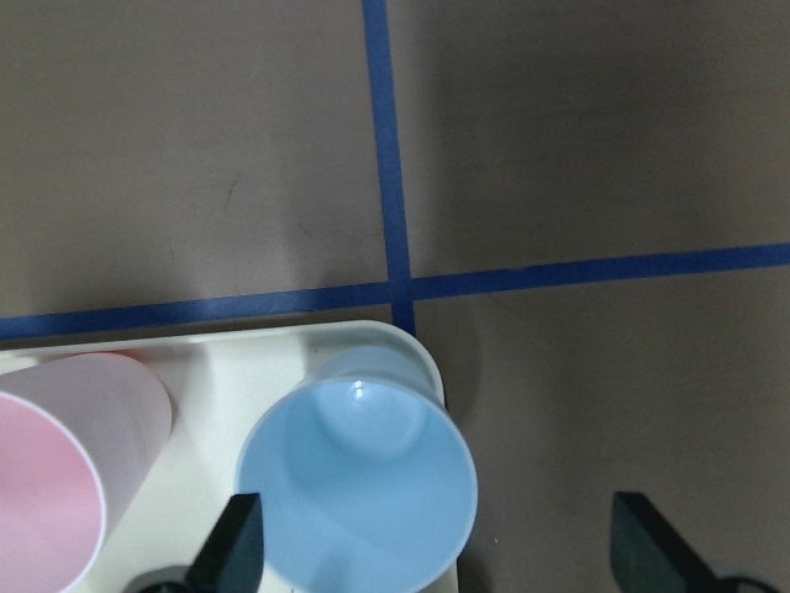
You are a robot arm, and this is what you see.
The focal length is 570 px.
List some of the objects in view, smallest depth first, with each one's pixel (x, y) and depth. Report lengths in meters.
- pink plastic cup: [80, 435]; 0.182 m
- blue plastic cup: [365, 482]; 0.250 m
- white tray: [219, 384]; 0.262 m

